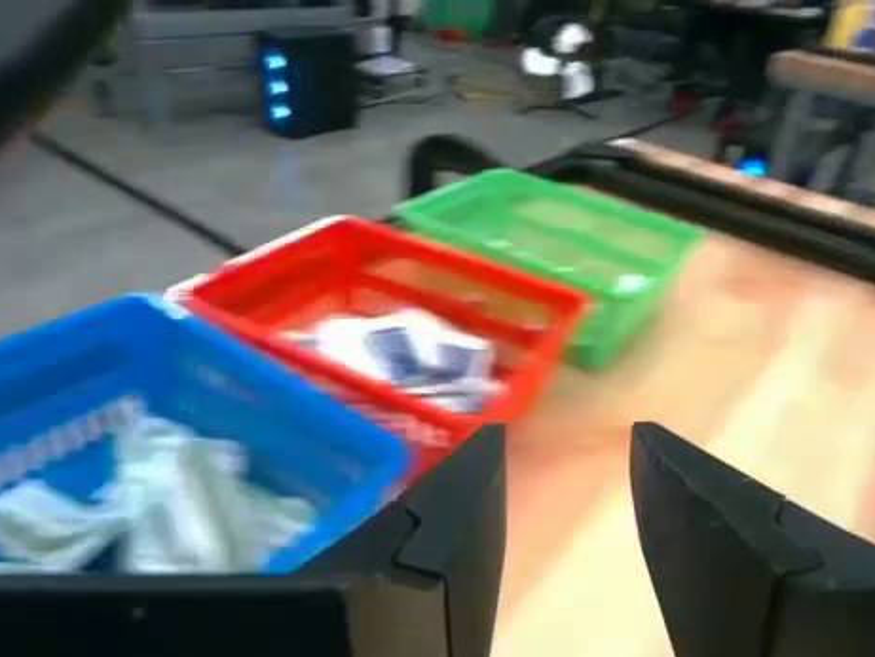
For the blue basket @ (16, 409) to come early in a sideways sweep across the picture, which side should the sweep start on, left or right?
1: left
2: right
1: left
If you stood behind the camera looking the way it points, which hand would be on the side of the blue basket @ (16, 409): right or left?
1: left
2: right
1: left
